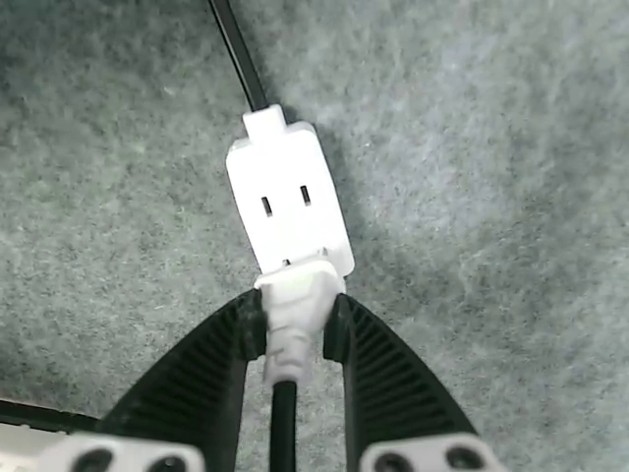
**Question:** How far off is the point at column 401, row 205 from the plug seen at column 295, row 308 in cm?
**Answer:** 5.5 cm

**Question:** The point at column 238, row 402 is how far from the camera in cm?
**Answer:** 9.8 cm

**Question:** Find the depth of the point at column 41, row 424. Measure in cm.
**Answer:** 19.3 cm

